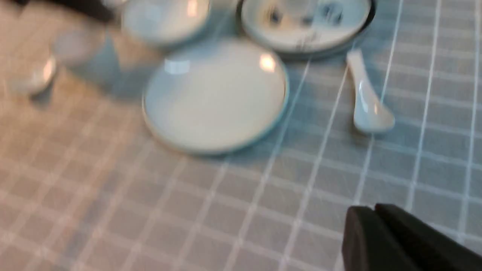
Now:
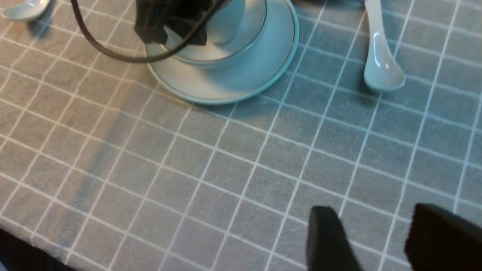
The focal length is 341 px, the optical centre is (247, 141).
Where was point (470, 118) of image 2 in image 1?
[464, 153]
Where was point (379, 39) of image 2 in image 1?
[364, 86]
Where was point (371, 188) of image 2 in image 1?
hidden
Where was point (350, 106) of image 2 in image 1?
[343, 147]
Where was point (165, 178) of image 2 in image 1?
[159, 226]
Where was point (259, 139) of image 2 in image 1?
[254, 182]
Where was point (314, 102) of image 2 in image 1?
[308, 145]
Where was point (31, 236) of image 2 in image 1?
out of view
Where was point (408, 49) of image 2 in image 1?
[394, 93]
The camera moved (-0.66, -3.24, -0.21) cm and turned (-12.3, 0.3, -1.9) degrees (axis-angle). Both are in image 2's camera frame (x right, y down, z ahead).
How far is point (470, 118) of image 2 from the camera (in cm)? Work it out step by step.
Match in image 1: (464, 153)
Lens distortion: small
With the camera's turn undone = (464, 153) rotated by (12.3, -0.3, 1.9) degrees = (465, 87)
Parallax in y = 87 - 118 = -31 px
Pixels from centre = 87 - 141 = -54 px
Depth = (focal length * move down - pixels from centre * move ahead) / parallax = (341 * (-3.24) - (-54) * (-0.21)) / (-31) = (-1104.84 - 11.34) / (-31) = -1116.18 / (-31) = 36.0 cm
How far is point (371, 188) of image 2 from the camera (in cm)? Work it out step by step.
Match in image 1: hidden, so can't triangulate
Estimated depth ≈ 34.2 cm
